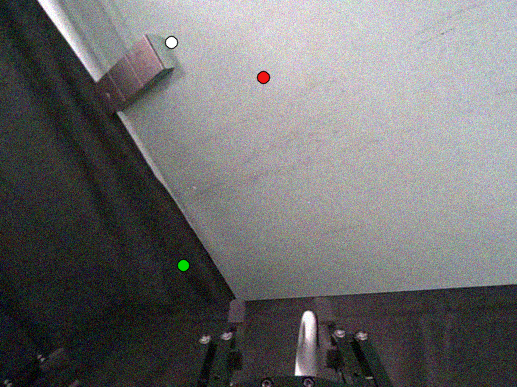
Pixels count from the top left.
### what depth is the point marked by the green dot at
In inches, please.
39.5 inches

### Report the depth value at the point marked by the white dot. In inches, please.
29.8 inches

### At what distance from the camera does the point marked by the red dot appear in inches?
27.4 inches

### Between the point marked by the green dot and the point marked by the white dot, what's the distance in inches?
25.1 inches

